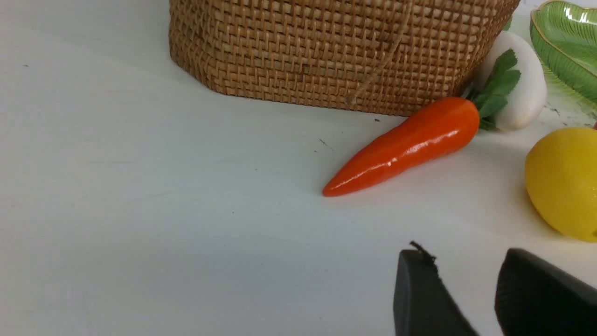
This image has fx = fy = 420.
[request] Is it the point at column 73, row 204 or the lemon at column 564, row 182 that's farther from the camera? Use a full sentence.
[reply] Comparing the point at column 73, row 204 with the lemon at column 564, row 182, the object at greater depth is the lemon at column 564, row 182.
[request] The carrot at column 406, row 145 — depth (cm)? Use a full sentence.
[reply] Seen from the camera, the carrot at column 406, row 145 lies at a depth of 28.2 cm.
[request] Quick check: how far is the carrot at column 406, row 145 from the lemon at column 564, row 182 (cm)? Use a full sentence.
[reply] The straight-line distance between the carrot at column 406, row 145 and the lemon at column 564, row 182 is 10.0 cm.
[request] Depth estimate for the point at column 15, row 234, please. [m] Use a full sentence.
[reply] The point at column 15, row 234 has a depth from the camera of 0.197 m.
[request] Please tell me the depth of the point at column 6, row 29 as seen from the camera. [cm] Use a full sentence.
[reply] The point at column 6, row 29 lies at roughly 30.3 cm from the camera.
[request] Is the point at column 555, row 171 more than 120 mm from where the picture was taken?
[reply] Yep.
